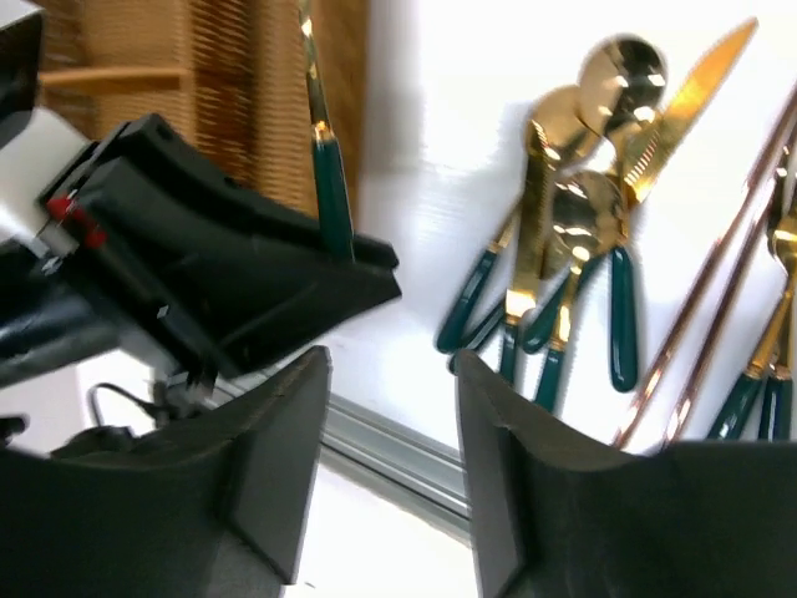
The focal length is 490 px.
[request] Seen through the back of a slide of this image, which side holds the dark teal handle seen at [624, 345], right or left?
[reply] Left.
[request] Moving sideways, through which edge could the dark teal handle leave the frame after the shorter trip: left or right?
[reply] Right.
